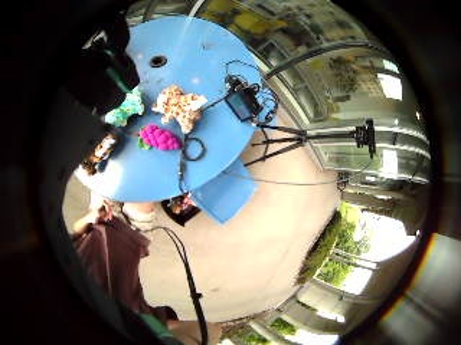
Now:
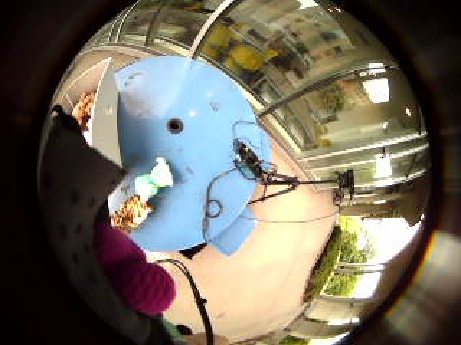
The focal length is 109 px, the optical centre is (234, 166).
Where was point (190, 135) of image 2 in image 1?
[174, 69]
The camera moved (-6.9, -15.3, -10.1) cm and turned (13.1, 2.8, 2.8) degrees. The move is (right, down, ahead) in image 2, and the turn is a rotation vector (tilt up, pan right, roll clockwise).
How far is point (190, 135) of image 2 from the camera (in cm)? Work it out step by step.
In image 1: (174, 69)
Lens distortion: too large to triangulate
Depth by eye: about 44.1 cm
